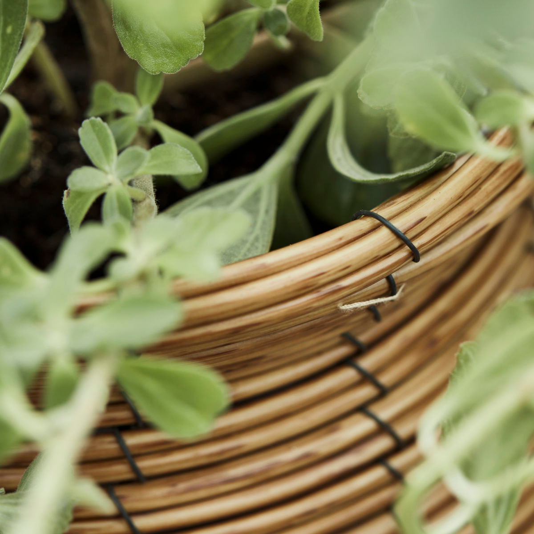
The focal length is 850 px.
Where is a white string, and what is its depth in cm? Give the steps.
Location: (370, 301)
Edges: (339, 309), (401, 292)
Size in pixels = √((401 − 339)² + (309 − 292)²) = 64 px
Actual size ≈ 1.7 cm
Distance = focal length × actual size ÷ size in pixels = 850 × 1.7 ÷ 64 = 22.6 cm
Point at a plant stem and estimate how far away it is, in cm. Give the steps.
Location: (54, 78)
Edges: (36, 46), (75, 115)
Size in pixels = √((75 − 36)² + (115 − 46)²) = 79 px
Actual size ≈ 3.1 cm
Distance = focal length × actual size ÷ size in pixels = 850 × 3.1 ÷ 79 = 33.4 cm
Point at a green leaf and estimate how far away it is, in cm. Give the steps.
Location: (357, 169)
Edges: (328, 139), (426, 174)
Size in pixels = √((426 − 328)² + (174 − 139)²) = 104 px
Actual size ≈ 3.1 cm
Distance = focal length × actual size ÷ size in pixels = 850 × 3.1 ÷ 104 = 25.3 cm
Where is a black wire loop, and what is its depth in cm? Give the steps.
Location: (392, 229)
Edges: (360, 209), (420, 254)
Size in pixels = √((420 − 360)² + (254 − 209)²) = 75 px
Actual size ≈ 1.9 cm
Distance = focal length × actual size ÷ size in pixels = 850 × 1.9 ÷ 75 = 21.5 cm
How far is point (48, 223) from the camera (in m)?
0.324
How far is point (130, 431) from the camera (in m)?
0.250
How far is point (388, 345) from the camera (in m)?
0.272
